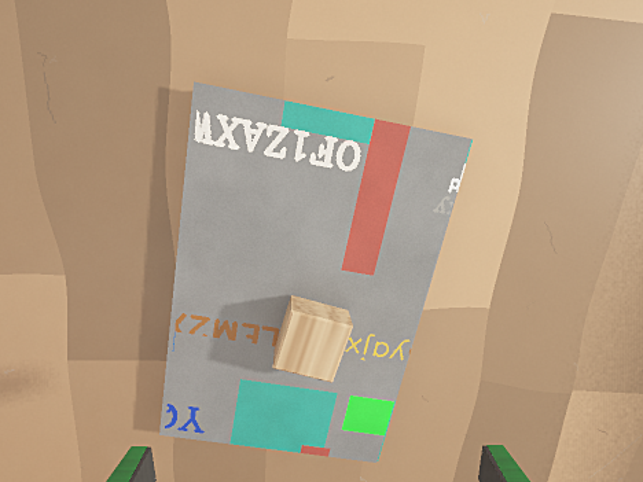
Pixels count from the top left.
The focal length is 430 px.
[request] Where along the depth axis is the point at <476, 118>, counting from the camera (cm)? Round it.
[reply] About 19 cm.
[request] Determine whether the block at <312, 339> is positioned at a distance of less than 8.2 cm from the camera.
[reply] No.
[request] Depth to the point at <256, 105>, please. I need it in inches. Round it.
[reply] About 7 in.
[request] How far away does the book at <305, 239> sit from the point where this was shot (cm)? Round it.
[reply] About 19 cm.
